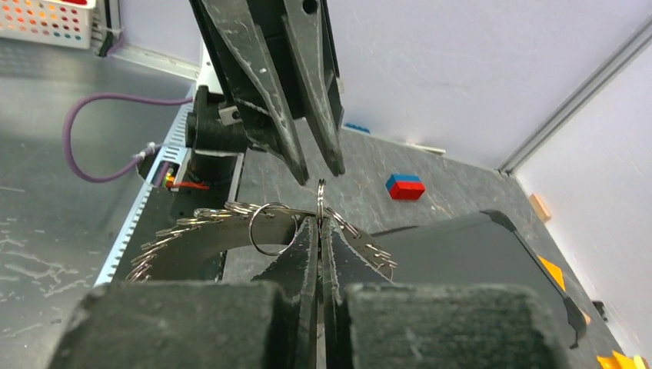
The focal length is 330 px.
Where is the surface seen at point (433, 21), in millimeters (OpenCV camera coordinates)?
(219, -330, 666)

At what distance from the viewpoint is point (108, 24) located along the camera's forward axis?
63.0 centimetres

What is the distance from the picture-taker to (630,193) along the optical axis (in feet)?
2.15

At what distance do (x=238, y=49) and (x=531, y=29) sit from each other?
75.3 centimetres

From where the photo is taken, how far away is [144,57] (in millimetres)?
663

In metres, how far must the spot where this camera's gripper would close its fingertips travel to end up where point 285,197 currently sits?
0.40

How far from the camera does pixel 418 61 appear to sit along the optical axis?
72.5 cm

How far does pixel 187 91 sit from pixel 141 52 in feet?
0.45

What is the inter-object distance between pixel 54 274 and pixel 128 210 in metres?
0.11

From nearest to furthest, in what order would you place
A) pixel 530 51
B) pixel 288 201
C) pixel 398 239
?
pixel 398 239 < pixel 288 201 < pixel 530 51

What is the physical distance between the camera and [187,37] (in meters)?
0.67

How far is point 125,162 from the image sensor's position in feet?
1.58

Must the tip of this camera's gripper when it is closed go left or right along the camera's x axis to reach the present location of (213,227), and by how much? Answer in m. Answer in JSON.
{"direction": "left", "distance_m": 0.047}

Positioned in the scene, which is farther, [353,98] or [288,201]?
[353,98]

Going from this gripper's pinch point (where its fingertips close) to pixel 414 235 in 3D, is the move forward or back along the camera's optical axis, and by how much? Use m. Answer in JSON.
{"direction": "forward", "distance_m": 0.286}

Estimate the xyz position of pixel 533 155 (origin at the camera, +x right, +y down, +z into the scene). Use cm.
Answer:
(56.2, -8.0, 88.5)

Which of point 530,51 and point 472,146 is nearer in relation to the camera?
point 530,51

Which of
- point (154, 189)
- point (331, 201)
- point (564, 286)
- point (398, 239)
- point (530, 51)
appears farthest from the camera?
point (530, 51)

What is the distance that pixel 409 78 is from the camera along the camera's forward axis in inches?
29.69

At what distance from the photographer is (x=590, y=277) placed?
689mm

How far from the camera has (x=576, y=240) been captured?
734mm

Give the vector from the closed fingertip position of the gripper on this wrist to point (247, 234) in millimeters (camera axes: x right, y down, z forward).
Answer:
(-33, 5, -1)

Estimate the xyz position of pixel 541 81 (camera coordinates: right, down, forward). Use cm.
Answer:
(50.5, -24.3, 76.5)

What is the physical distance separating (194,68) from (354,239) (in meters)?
0.66

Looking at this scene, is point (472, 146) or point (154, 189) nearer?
point (154, 189)

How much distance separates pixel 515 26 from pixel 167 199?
0.73 m

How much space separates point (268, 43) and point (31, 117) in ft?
1.61
